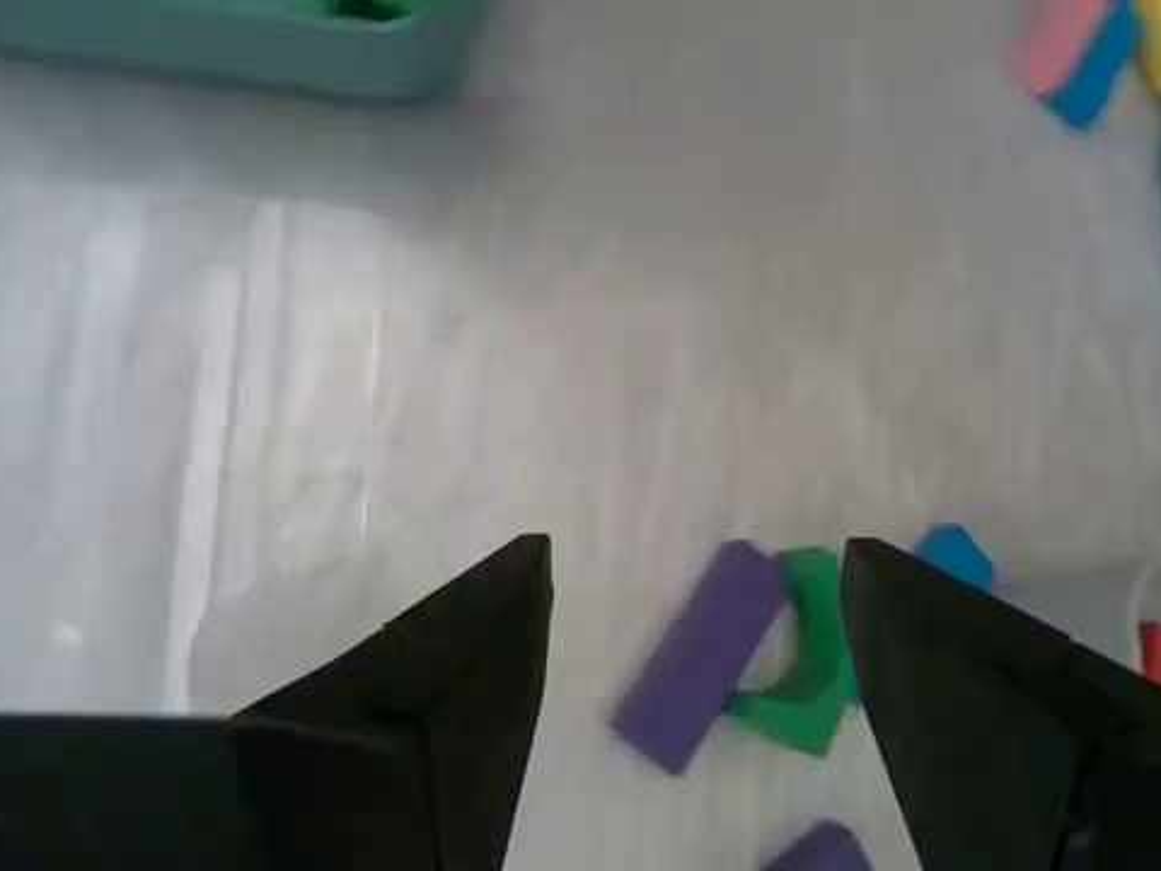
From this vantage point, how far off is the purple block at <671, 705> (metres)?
The purple block at <671, 705> sits about 0.24 metres away.
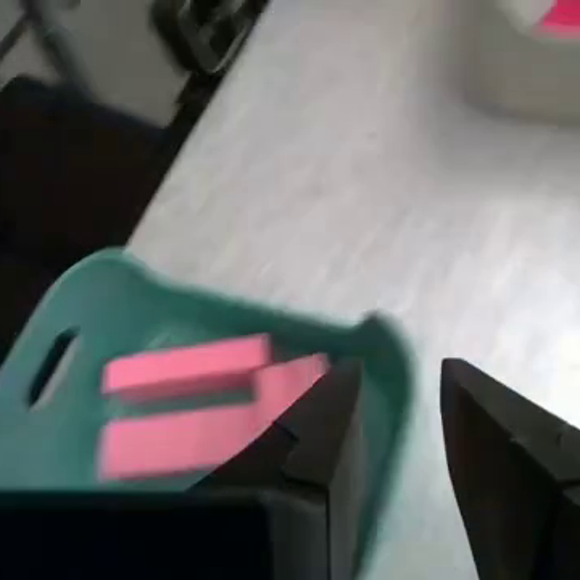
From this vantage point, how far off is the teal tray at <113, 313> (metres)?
The teal tray at <113, 313> sits about 0.23 metres away.
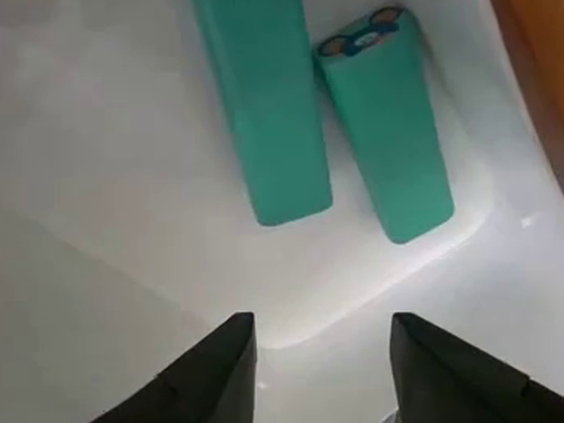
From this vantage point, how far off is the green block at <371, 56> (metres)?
The green block at <371, 56> sits about 0.14 metres away.
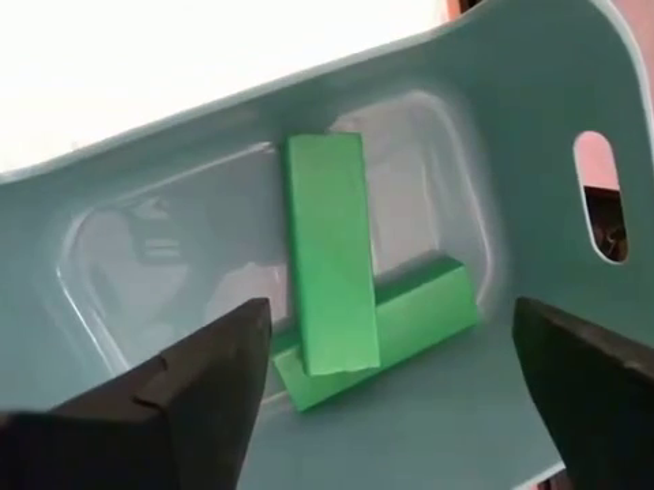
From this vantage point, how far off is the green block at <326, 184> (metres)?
The green block at <326, 184> sits about 0.17 metres away.
